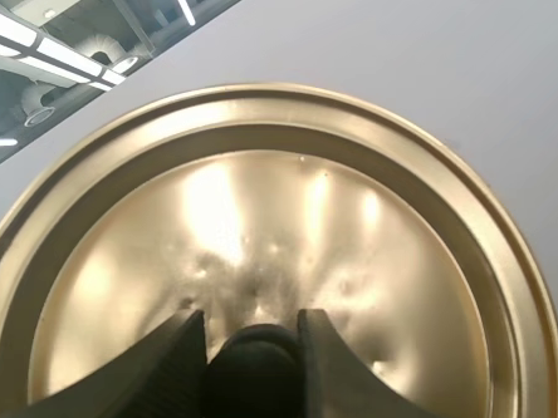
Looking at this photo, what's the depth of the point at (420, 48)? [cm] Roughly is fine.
52
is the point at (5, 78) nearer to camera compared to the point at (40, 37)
No.
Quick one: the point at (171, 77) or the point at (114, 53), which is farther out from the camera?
point at (114, 53)
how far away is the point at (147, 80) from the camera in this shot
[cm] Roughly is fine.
52
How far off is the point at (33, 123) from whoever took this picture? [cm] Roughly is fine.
243
